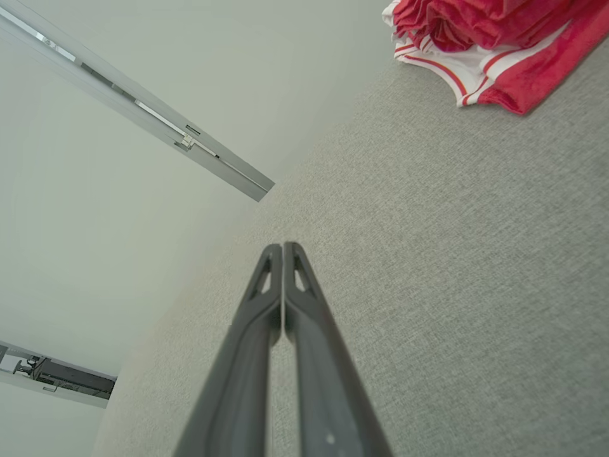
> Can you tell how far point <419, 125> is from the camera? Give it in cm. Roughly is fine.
It's about 27 cm away.
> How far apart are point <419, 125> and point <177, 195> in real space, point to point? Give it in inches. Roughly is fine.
Close to 27 in.
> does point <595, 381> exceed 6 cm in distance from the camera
Yes
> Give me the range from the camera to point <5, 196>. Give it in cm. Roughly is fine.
Close to 73 cm.
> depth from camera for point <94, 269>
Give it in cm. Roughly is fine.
It's about 90 cm away.
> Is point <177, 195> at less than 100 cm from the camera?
Yes
